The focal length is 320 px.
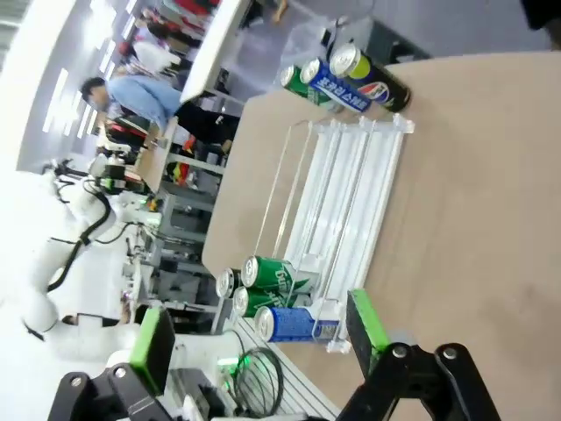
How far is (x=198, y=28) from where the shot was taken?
4.50m

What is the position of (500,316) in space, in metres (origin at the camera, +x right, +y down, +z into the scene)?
(0.253, 0.113, 0.296)

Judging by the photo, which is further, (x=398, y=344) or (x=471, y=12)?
(x=471, y=12)

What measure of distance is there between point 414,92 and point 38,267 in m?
1.02

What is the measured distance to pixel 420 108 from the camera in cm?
45.3

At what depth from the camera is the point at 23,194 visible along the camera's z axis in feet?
9.92

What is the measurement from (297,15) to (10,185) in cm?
389.0

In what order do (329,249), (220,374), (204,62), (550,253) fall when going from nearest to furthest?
(550,253), (329,249), (220,374), (204,62)

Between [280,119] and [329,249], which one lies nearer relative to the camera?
[329,249]

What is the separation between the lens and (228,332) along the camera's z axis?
1.05 meters

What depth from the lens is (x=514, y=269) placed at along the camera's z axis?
0.29m

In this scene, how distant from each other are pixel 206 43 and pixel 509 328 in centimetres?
227.0

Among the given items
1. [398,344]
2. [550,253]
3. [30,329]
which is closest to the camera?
[398,344]

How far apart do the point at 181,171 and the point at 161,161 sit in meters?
1.91

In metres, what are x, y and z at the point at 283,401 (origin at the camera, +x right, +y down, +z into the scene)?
(0.007, 0.509, 0.788)

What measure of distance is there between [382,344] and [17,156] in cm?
473.5

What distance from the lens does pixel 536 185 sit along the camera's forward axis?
0.29 m

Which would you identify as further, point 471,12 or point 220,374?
point 471,12

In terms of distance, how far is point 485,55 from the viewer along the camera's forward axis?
1.173ft

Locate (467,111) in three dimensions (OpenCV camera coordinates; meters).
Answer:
(0.263, -0.149, 0.381)

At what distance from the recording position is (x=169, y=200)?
2.46m

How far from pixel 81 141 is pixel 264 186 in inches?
230.64

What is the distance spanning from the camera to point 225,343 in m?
1.00
